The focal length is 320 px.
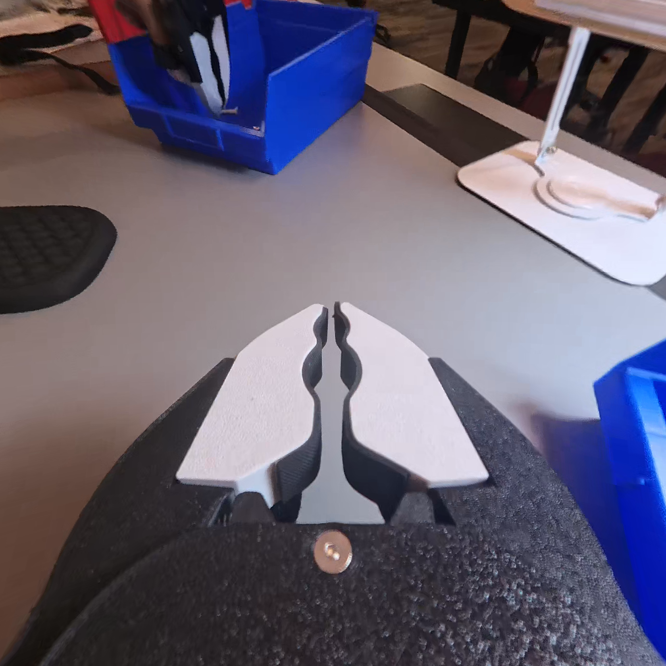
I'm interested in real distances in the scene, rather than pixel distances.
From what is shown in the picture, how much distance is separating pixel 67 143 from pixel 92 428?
1.437 feet

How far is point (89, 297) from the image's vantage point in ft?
0.901

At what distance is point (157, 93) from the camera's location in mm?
407

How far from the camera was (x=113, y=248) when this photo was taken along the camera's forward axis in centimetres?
30.9

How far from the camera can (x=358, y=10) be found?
1.445 ft

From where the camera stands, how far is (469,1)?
1.575 m

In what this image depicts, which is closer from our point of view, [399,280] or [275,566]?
[275,566]

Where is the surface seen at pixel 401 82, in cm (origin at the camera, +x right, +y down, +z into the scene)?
(12.2, -44.7, 56.0)

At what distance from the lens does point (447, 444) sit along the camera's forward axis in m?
0.071

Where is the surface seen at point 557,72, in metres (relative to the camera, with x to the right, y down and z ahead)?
(1.807, -2.105, 2.526)

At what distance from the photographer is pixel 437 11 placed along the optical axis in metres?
3.847

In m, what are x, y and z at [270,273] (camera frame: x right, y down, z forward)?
(-0.057, -0.055, 0.292)

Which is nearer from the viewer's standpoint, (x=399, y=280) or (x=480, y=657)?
(x=480, y=657)

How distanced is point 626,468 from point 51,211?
1.592 ft

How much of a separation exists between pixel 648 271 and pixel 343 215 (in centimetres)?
28.9

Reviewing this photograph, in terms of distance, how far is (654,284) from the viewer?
0.935ft

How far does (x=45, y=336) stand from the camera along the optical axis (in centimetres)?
25.1

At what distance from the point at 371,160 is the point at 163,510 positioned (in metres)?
0.438

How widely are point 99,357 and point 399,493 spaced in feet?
0.843

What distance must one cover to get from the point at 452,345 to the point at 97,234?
33.2cm
